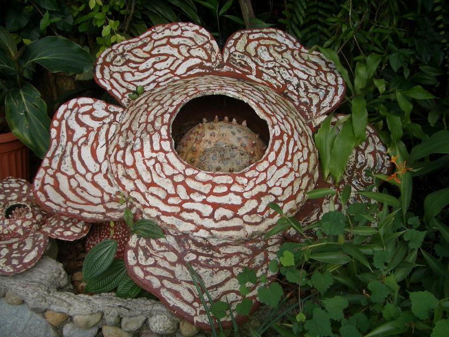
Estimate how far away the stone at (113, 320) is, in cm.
142.5
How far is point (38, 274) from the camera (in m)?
1.498
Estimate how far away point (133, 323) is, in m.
1.395
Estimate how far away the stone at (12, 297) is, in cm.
145.0
